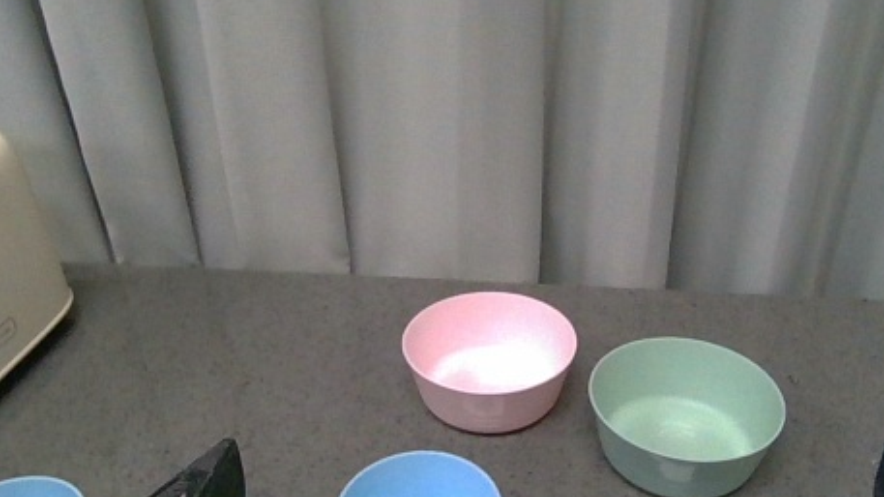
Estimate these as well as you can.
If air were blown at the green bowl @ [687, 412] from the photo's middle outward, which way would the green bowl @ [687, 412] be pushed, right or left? Right.
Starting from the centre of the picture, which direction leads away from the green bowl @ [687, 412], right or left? Left.
